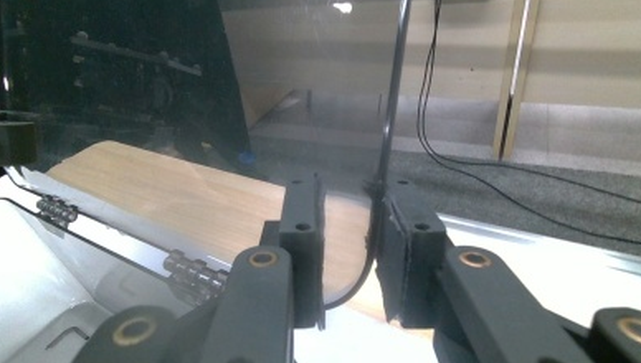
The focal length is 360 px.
(1) whats closer to the camera pixel (519, 108) or pixel (559, 114)
Solution: Pixel (519, 108).
(2) How much distance separates the camera from pixel (326, 348)?
Solution: Roughly 7.9 inches.
(3) Is pixel (217, 231) nearer to the camera than pixel (10, 309), or the other way round?
Solution: Pixel (217, 231).
(4) Tell me if pixel (461, 286) is nearer to the camera than 5 inches.
Solution: Yes.
(5) I'm wondering how far pixel (217, 231) is from pixel (461, 286).
Solution: Roughly 5.0 inches.
(6) In three-dimensional space, how far apart are pixel (10, 309) and pixel (258, 129)?
Solution: Roughly 8.4 inches.
(7) Is pixel (258, 129) out past 4 inches from the camera?
Solution: Yes.
(8) Not the pixel distance, the real one: how far is pixel (559, 114) from pixel (519, 108)?
Solution: Roughly 17.5 inches.
